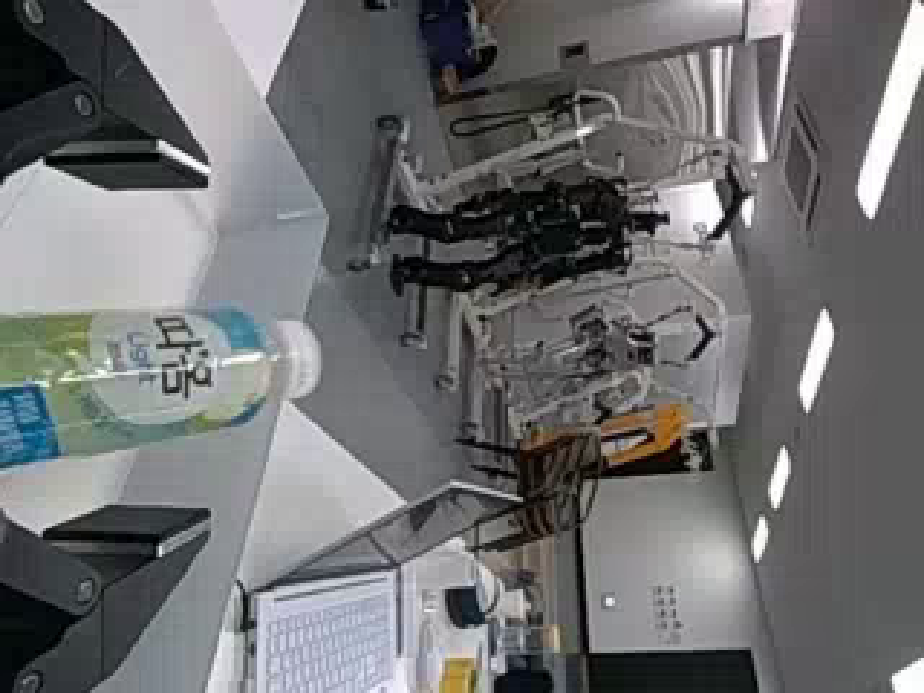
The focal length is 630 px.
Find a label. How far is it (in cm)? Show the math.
Position in the image: (160, 353)
Edges: (102, 368), (220, 368)
Span in the image = 220 - 102 = 118 px
True span ≈ 4.3 cm
Depth = focal length × true span / span in the image = 630 × 4.3 / 118 = 23.0 cm
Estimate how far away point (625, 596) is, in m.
7.618
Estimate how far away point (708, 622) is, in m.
7.398
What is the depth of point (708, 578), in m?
7.609
